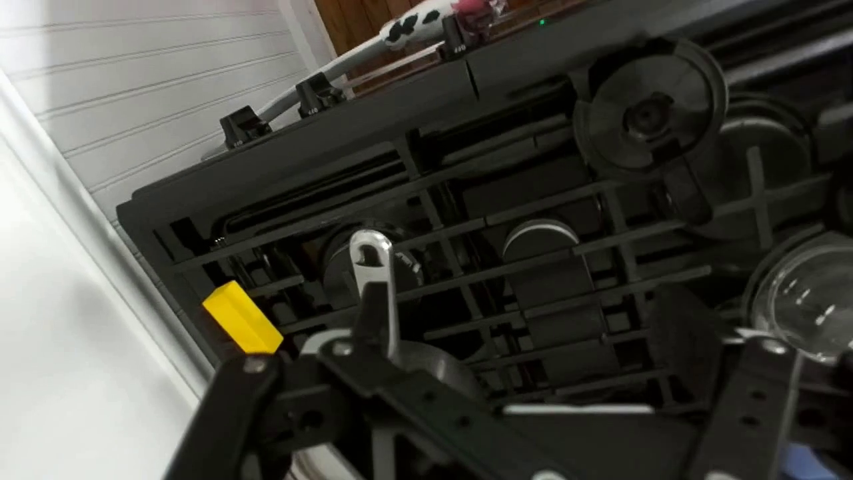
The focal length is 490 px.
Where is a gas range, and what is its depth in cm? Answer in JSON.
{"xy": [540, 217], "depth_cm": 43.9}
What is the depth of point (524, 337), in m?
0.488
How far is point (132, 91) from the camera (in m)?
0.654
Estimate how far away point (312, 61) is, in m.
1.190
